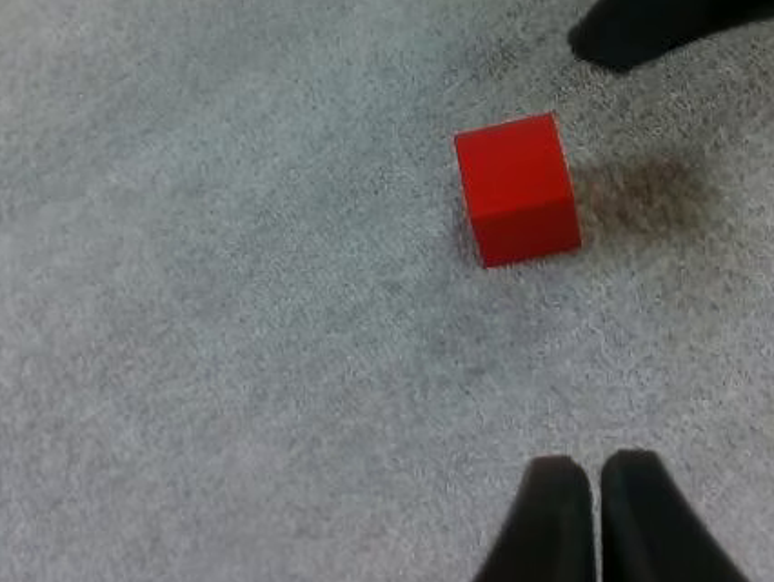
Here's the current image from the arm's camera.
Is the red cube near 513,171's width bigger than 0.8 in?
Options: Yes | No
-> Yes
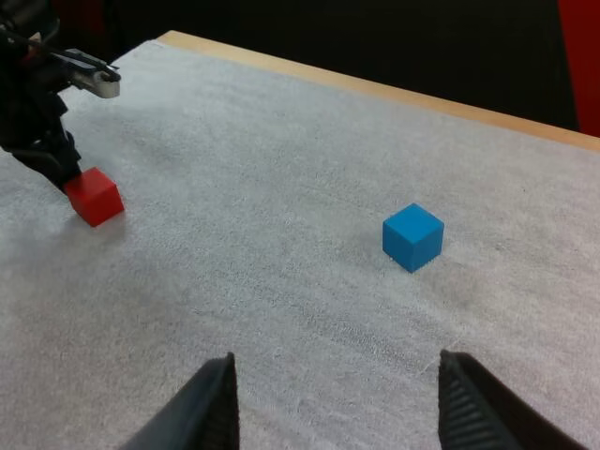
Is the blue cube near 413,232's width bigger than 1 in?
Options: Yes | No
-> Yes
